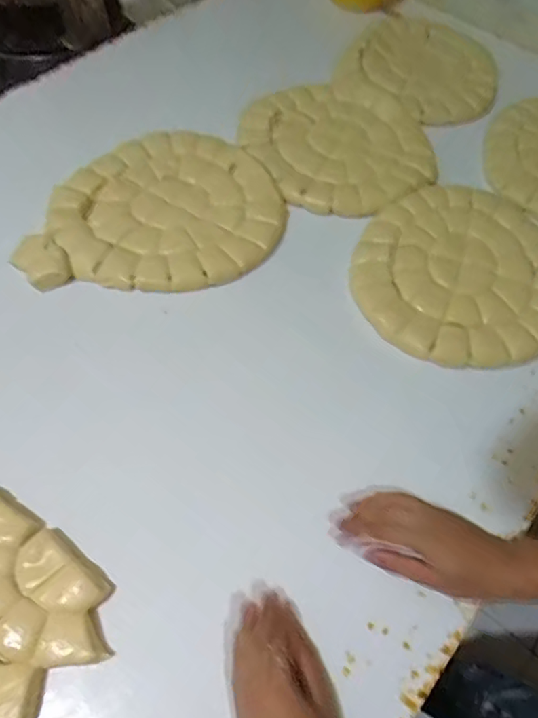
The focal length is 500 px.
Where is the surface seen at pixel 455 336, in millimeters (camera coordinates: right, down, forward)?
(244, -29, 651)

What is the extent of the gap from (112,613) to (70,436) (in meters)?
0.268

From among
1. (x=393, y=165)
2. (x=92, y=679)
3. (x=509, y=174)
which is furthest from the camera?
(x=509, y=174)

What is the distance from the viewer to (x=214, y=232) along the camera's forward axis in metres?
0.691

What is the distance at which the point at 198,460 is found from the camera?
2.650 ft

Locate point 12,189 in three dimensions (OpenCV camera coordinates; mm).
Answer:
(-423, -280, 832)

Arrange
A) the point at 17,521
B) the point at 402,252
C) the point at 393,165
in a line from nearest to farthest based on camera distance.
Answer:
1. the point at 17,521
2. the point at 402,252
3. the point at 393,165

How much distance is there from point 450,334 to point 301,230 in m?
0.249

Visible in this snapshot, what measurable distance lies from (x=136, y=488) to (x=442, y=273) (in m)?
0.560

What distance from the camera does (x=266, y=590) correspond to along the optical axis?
1.567 ft

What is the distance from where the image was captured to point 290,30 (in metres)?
1.134

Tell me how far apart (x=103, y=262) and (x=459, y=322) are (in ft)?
1.562

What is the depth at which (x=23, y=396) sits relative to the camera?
77.1 centimetres

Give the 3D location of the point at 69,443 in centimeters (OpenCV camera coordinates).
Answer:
(-31.1, 13.2, 77.7)

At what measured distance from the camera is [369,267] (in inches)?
25.59

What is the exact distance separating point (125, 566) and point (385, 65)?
37.08 inches

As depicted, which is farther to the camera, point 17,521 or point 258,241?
point 258,241

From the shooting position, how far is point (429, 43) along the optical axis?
0.919m

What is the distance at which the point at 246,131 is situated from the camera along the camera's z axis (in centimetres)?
81.2

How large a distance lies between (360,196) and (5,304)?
57.3 centimetres

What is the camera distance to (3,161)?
2.755ft

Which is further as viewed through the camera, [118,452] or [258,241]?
[118,452]

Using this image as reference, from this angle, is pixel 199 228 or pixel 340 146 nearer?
pixel 199 228
